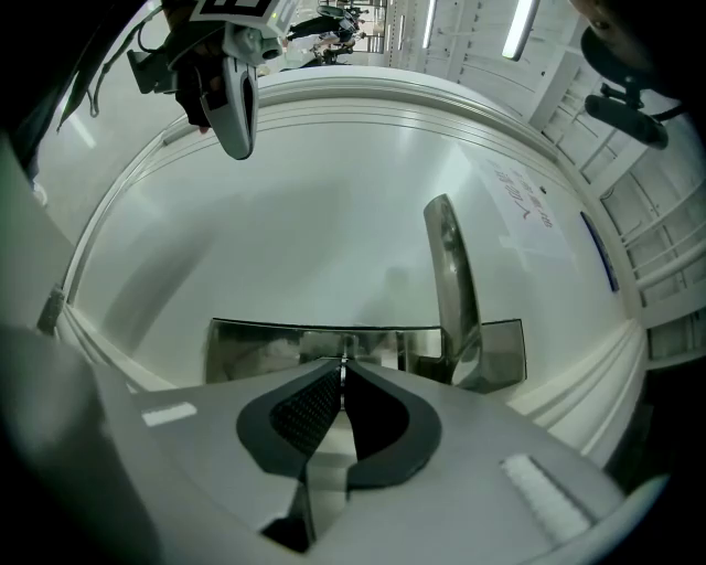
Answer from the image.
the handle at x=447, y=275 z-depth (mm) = 95
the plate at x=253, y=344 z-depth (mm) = 129
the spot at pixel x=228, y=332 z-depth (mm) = 134
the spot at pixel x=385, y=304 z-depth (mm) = 151
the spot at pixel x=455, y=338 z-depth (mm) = 81
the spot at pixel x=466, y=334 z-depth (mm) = 77
